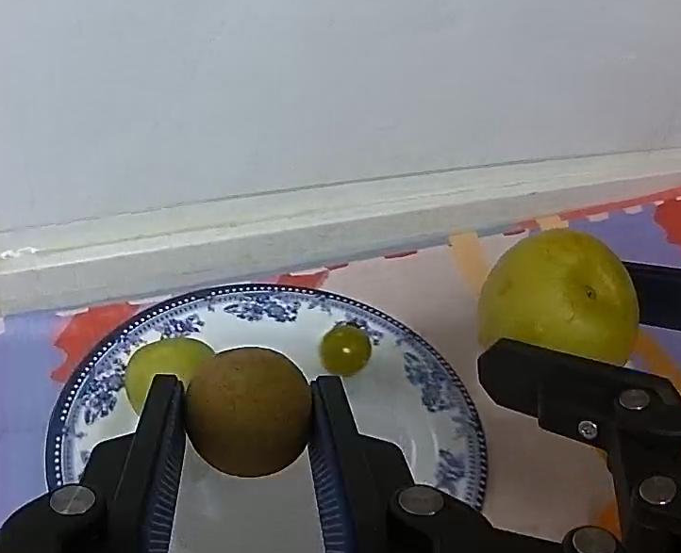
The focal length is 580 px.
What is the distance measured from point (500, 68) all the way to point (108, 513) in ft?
1.213

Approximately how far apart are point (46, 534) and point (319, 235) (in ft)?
1.043

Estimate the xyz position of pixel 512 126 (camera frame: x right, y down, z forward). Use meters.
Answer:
(0.130, -0.108, 0.406)

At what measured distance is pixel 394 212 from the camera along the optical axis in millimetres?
390

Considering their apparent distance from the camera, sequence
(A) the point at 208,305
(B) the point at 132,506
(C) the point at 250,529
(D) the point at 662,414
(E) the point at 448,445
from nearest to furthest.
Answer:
(B) the point at 132,506
(D) the point at 662,414
(C) the point at 250,529
(E) the point at 448,445
(A) the point at 208,305

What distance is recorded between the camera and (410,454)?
28.6 cm

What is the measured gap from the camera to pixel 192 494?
25.5 centimetres

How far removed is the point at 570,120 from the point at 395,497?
0.417 m

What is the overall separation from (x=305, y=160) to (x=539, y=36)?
18.8 centimetres

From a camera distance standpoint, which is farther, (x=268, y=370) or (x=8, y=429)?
(x=8, y=429)

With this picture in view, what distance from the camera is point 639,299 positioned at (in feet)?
0.528

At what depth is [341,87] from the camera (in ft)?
1.082

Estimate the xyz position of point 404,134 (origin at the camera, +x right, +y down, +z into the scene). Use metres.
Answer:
(0.043, -0.092, 0.371)

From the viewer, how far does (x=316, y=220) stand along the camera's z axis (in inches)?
14.64

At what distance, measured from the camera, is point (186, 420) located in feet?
0.365

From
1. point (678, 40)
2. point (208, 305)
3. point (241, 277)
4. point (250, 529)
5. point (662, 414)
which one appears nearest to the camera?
point (662, 414)

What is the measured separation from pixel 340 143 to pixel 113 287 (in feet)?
0.547

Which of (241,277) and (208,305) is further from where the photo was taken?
(241,277)

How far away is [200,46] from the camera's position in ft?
0.917

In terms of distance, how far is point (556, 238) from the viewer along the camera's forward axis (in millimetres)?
154

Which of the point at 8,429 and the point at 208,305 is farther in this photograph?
the point at 208,305

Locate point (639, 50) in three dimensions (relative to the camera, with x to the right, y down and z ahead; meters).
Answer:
(0.256, -0.180, 0.410)

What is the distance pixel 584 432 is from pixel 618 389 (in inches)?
0.50
